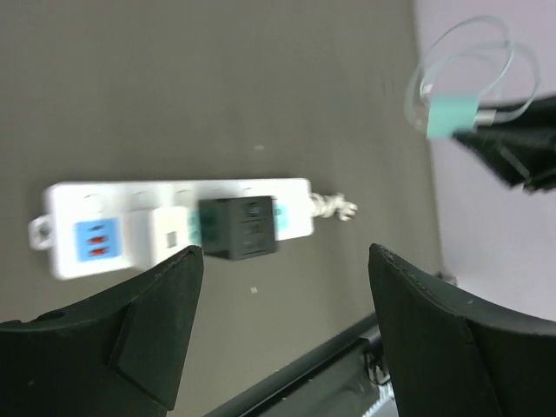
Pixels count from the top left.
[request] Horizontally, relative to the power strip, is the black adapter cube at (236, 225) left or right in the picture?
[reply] right
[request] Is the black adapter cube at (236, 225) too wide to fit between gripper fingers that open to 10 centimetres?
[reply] no
